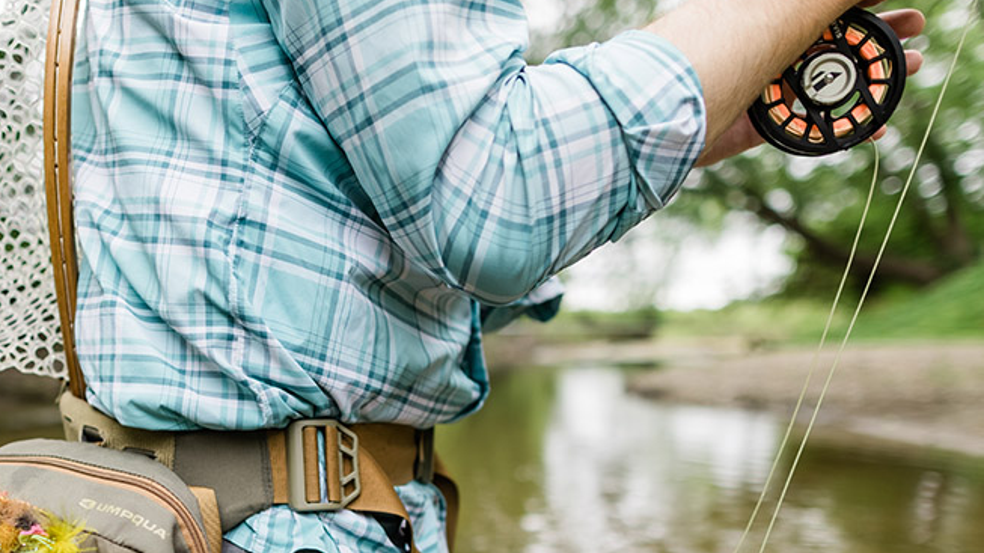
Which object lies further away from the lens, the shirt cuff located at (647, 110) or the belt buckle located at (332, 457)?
The belt buckle.
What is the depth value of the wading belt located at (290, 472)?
77.3 cm.
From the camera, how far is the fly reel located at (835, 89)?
77.2 cm.
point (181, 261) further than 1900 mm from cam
Nope.
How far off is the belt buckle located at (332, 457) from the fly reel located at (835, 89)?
41.4 cm.
